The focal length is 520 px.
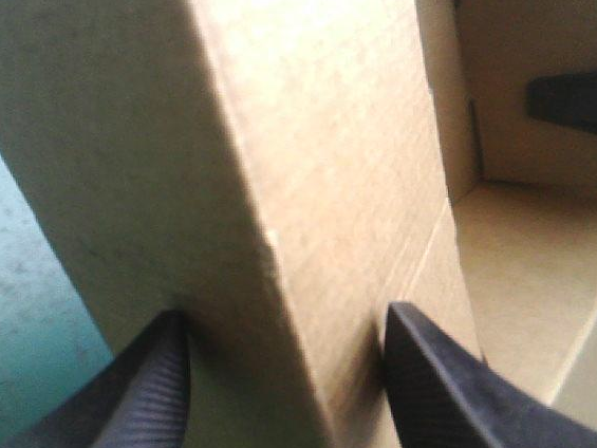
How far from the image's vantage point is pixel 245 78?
3.27 inches

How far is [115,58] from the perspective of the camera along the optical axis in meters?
0.088

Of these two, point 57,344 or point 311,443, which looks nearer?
point 311,443

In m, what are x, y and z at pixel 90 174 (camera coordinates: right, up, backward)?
(-0.046, 0.011, -0.115)

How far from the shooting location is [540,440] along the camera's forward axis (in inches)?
2.68

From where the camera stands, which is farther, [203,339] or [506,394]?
[203,339]

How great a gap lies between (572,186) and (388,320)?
0.250 metres

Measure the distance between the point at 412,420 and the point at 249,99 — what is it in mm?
67

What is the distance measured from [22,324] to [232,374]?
241mm

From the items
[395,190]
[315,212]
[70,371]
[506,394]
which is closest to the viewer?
[506,394]

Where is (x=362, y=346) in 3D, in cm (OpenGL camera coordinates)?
(1.5, -2.8, -12.0)

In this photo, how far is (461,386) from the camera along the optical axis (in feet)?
0.272

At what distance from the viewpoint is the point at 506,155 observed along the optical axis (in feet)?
1.106

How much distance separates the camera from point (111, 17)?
8.3 cm

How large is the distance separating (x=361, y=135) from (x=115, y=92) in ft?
0.184

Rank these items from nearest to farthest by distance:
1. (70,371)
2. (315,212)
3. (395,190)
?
(315,212)
(395,190)
(70,371)

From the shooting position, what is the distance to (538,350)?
0.726 ft

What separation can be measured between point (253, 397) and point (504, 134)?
0.888ft

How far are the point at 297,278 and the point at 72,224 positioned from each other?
7.3cm

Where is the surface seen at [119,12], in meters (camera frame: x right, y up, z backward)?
(-0.028, 0.033, -0.081)

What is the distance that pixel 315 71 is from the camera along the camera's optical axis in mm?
102

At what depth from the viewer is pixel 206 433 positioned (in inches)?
5.97

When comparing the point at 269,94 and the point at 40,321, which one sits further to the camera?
the point at 40,321
